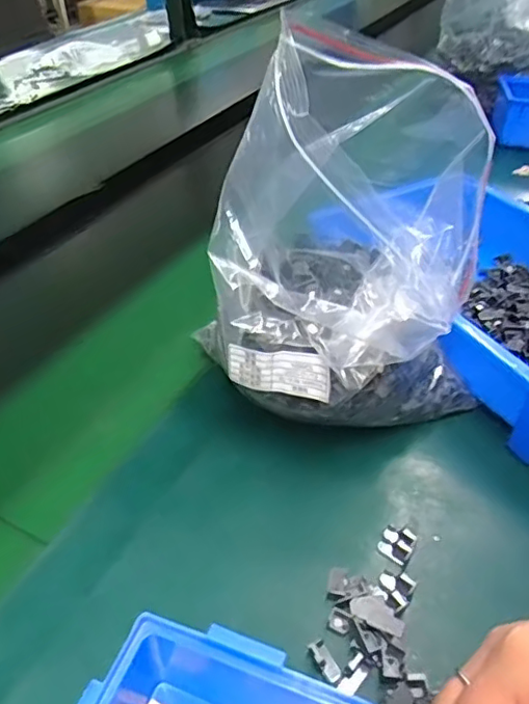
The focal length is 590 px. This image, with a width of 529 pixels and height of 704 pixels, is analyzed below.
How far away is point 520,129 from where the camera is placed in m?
0.88

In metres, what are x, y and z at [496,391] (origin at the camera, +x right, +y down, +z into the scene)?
(0.178, 0.031, 0.450)

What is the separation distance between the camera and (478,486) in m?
0.43

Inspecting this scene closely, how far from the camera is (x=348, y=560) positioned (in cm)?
37.5

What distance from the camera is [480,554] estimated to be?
0.39 meters

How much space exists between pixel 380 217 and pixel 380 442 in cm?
17.3

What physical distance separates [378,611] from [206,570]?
4.25 inches

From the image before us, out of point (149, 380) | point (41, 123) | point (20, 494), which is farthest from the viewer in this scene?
point (41, 123)

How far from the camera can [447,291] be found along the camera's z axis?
0.39 metres

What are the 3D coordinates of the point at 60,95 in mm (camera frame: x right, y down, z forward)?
(-403, -508, 1164)

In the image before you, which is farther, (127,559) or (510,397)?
(510,397)

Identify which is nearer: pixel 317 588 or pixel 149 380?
pixel 317 588

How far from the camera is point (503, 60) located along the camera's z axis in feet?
3.09

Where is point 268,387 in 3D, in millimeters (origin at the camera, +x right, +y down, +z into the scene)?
(3, 24, 397)

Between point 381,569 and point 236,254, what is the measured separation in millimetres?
220

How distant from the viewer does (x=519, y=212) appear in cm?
60.7

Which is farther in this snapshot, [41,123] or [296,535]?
[41,123]

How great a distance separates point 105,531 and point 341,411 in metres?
0.17

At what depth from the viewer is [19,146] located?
1.08 metres

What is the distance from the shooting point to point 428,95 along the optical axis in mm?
344

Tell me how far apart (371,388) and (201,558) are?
0.520 feet

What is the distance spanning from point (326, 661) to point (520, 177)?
2.430 feet

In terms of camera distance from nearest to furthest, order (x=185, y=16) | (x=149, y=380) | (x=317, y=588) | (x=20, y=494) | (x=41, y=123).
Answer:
(x=317, y=588), (x=20, y=494), (x=149, y=380), (x=41, y=123), (x=185, y=16)
